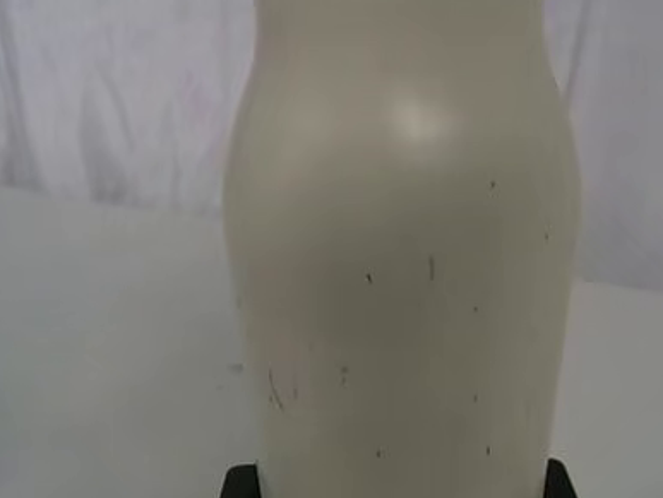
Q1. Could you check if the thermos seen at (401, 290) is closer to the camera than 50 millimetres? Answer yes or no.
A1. No

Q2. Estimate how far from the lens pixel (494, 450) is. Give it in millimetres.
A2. 127 millimetres

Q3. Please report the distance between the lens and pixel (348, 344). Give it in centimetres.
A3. 11.4 centimetres

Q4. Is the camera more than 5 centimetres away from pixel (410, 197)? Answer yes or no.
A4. Yes

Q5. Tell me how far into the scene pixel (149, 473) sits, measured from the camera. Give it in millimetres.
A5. 289 millimetres

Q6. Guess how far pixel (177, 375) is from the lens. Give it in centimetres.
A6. 35.4 centimetres

